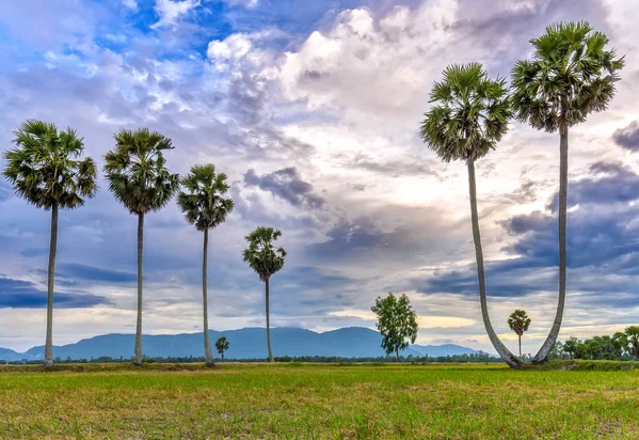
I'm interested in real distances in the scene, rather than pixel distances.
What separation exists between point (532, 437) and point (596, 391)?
26.6ft

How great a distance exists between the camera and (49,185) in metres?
37.6

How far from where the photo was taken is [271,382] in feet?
63.5

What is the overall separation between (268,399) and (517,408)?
6.55 metres

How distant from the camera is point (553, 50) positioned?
33620 millimetres

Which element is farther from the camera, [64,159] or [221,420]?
[64,159]

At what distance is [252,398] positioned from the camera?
1386cm

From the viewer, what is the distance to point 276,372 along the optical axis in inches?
1304

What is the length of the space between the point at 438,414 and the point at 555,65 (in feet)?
99.9

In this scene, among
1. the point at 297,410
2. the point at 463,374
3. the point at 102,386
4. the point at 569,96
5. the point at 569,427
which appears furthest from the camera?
the point at 569,96

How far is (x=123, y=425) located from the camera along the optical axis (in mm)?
10140

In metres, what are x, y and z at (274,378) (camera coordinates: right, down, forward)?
(-2.06, 7.31, 22.32)

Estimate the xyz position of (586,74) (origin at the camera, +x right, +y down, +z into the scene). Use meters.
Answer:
(18.13, -9.89, 32.90)

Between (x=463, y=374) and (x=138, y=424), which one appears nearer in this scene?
(x=138, y=424)

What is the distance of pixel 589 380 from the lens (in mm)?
18387

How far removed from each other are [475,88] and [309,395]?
28.5 metres

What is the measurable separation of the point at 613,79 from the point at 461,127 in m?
10.2

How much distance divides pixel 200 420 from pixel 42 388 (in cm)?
1167

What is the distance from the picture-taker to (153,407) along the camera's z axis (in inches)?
501

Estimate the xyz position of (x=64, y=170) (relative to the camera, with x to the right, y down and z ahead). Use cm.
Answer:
(-2012, -391, 3825)

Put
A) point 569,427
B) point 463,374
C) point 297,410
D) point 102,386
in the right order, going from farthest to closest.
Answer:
point 463,374 > point 102,386 > point 297,410 > point 569,427

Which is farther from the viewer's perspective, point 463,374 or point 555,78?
point 555,78

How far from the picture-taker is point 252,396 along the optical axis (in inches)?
569
